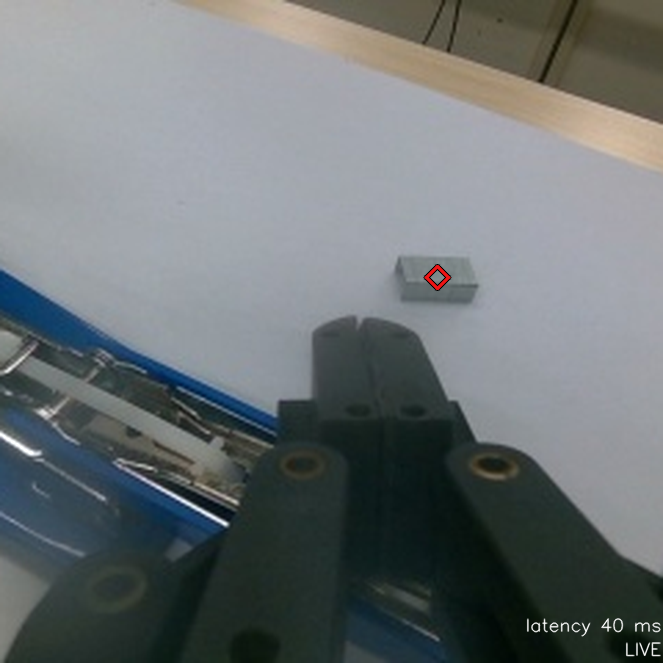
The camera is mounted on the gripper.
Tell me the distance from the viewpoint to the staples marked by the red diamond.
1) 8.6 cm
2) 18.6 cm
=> 2
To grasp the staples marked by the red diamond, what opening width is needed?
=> 1.4 cm.
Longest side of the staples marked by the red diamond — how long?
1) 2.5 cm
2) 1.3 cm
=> 1
